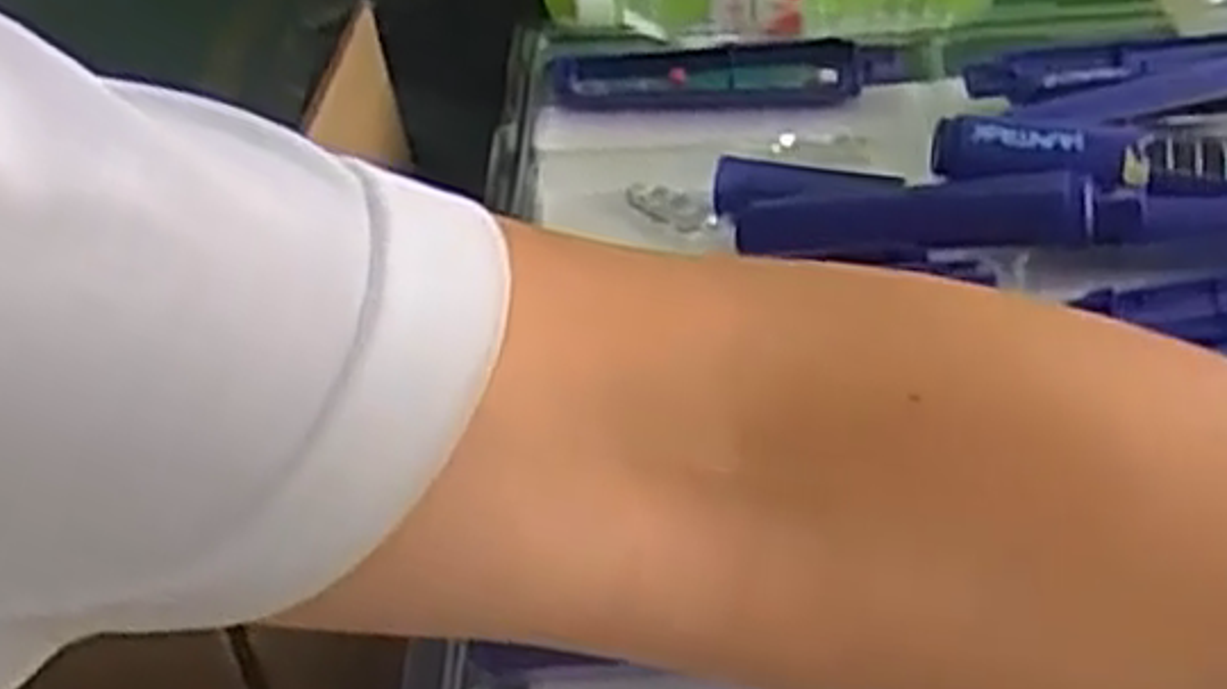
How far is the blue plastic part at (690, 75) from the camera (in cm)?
78.9
